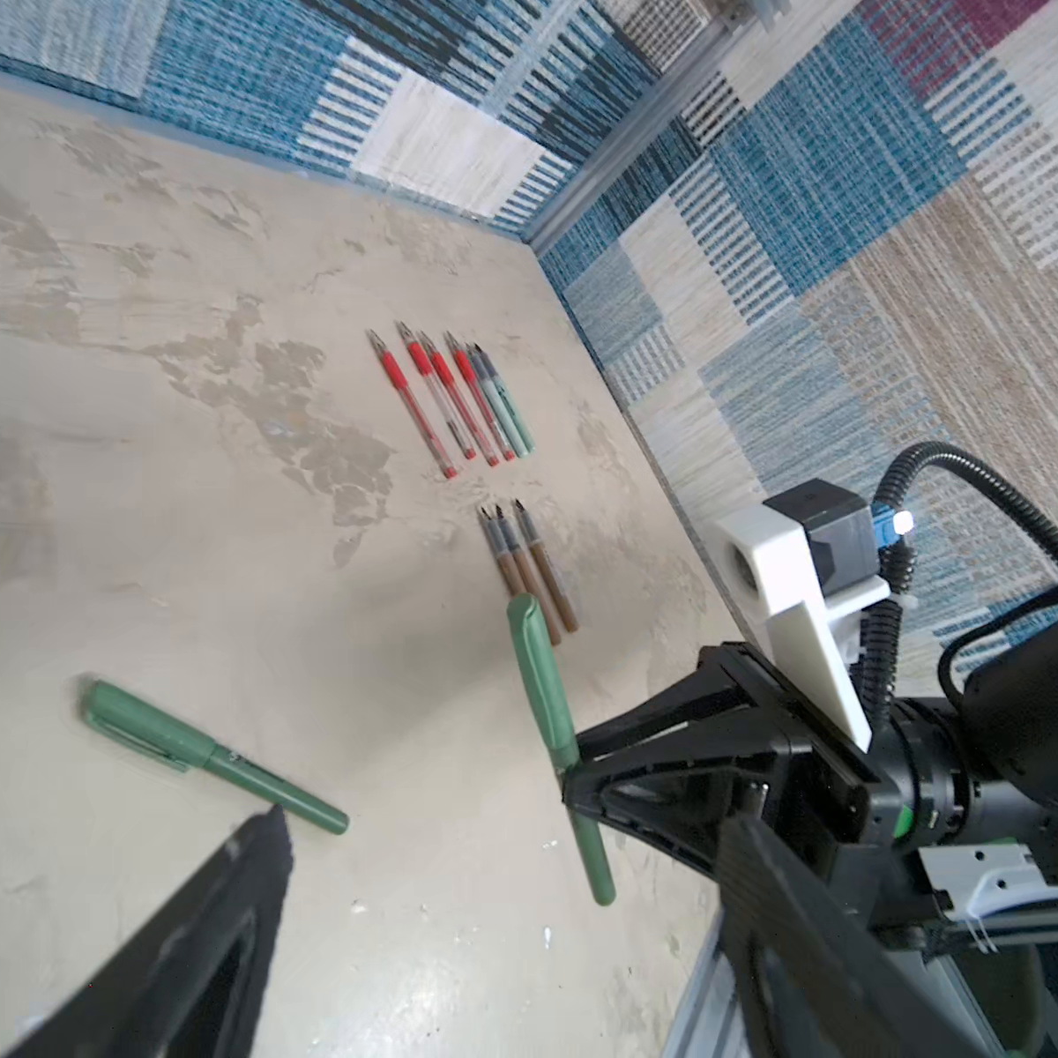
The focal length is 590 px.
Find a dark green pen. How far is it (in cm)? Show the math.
Position in the image: (152, 733)
Endpoints: (85, 697), (343, 832)
Size in the image = sqrt((343 - 85)^2 + (832 - 697)^2) = 291 px
True size ≈ 13.5 cm
Distance = focal length * true size / size in the image = 590 * 13.5 / 291 = 27.4 cm
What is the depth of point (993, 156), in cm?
60.7
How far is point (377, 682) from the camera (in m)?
0.37
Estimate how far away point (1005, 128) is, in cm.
59.8
